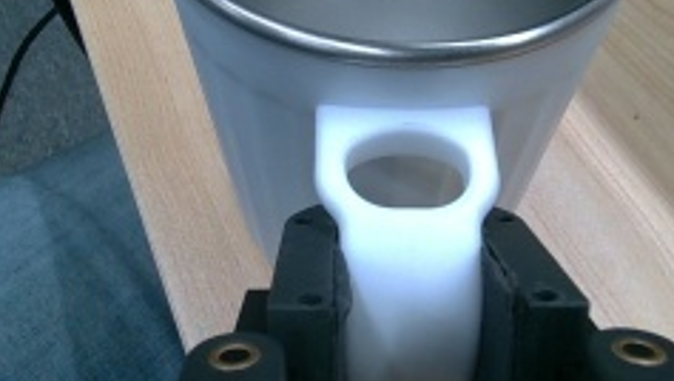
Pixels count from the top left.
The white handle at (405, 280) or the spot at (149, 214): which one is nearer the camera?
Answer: The white handle at (405, 280)
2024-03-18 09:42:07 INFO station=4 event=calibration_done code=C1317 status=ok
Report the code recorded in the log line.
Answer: The code recorded in the log line is C1317.
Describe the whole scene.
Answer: Two black gripper jaws are on either side of a bright white piece with a hole in it, in front of a pale container with a shiny metal rim. The container is on a light wooden surface. Blue fabric and a grey floor-like area are visible on the left.
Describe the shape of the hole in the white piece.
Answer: The hole is an oval with a flattened bottom edge.
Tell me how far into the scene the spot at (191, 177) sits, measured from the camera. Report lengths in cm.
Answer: 19.9 centimetres
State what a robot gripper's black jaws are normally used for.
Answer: They are normally used for grasping and holding objects.
